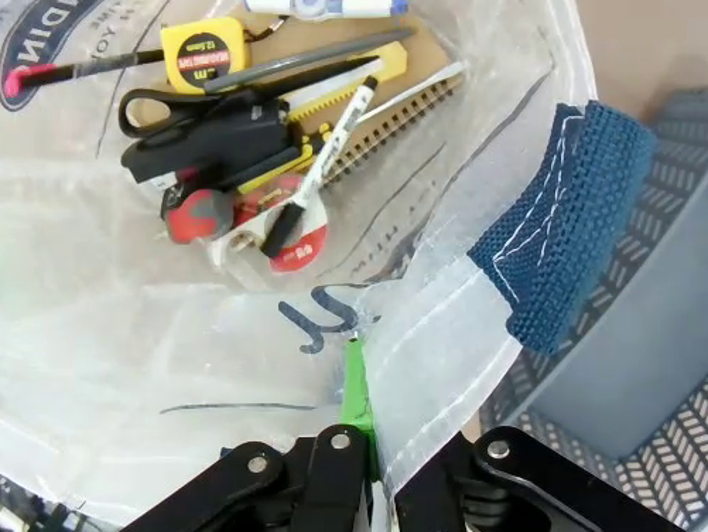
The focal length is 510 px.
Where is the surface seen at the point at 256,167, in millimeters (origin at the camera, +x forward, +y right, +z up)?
(317, -62, 62)

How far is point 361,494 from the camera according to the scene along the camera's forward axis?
86 mm

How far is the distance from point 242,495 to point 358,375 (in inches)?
1.78

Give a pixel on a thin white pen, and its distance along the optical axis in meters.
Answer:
[331,153], 0.320 meters

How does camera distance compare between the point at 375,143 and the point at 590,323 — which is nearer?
the point at 590,323

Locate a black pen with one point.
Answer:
(85, 64)

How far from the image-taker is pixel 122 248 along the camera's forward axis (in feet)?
1.01

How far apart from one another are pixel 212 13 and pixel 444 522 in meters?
0.35

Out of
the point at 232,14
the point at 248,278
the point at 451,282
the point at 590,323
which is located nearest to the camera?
the point at 451,282

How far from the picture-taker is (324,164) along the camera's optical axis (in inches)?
12.70

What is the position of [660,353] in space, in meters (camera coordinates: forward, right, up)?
(0.391, 0.271, -0.077)

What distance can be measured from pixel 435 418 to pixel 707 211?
1.243 ft

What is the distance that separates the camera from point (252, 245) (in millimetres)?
374

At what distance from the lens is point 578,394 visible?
410 millimetres

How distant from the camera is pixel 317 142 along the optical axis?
322 millimetres

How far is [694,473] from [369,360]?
0.38 meters

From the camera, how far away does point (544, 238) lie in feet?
0.30

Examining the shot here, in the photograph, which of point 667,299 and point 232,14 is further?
point 667,299

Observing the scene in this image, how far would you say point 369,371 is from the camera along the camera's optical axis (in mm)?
122

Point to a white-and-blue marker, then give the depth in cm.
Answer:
(324, 2), 28.5 cm

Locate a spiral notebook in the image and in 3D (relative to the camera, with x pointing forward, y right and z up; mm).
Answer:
(402, 118), at (319, 32, 95)
